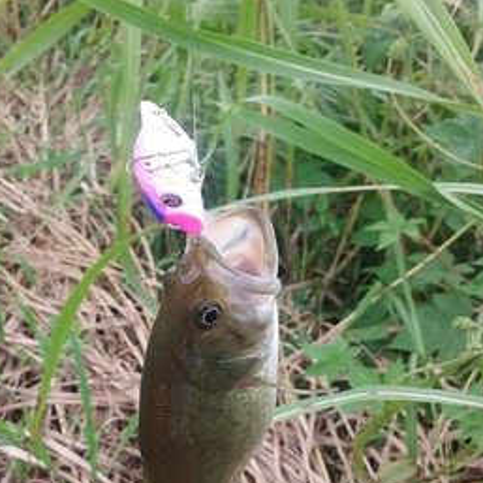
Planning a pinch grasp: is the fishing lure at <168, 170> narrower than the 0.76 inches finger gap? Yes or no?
No
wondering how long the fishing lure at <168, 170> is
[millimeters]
Roughly 64 millimeters at its longest.
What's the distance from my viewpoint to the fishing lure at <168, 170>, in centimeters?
Approximately 45.7 centimeters.
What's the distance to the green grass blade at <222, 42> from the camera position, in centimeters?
54.5 centimeters or so.
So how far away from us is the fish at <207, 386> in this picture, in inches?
The fish at <207, 386> sits about 20.1 inches away.
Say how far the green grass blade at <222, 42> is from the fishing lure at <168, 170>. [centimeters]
Close to 12.3 centimeters.
